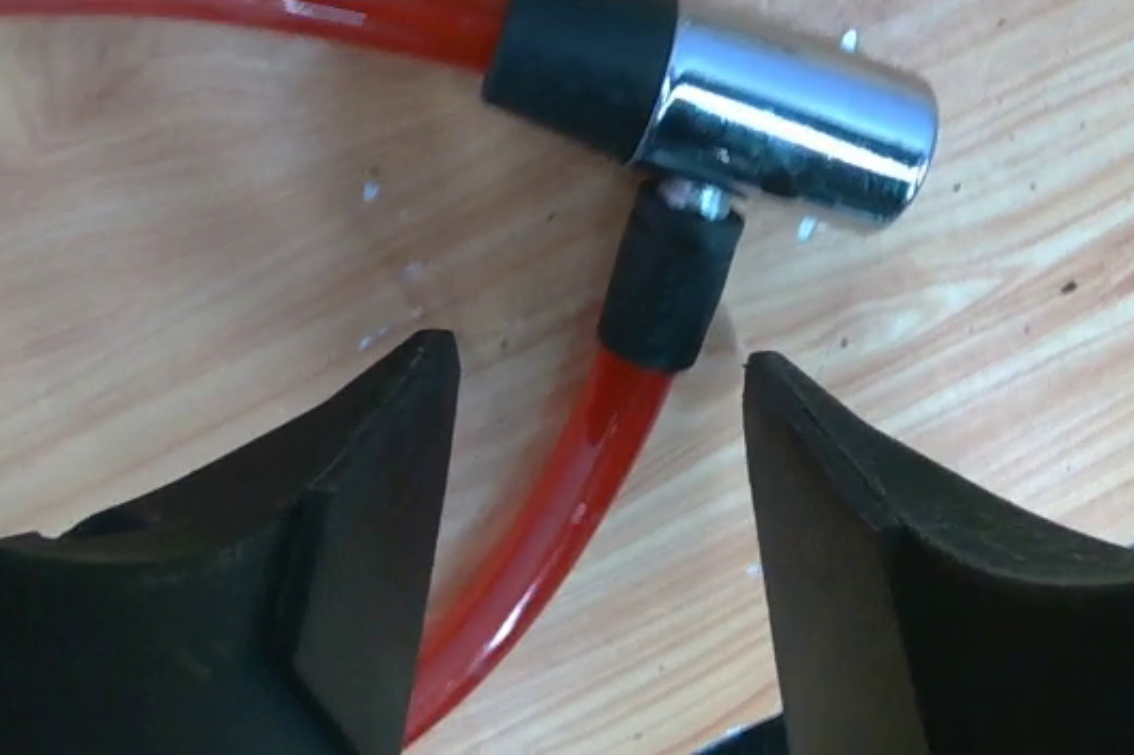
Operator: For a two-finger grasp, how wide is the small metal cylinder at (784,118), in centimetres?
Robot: Just about 2.1 centimetres.
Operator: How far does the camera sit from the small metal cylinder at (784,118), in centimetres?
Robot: Looks like 12.1 centimetres.
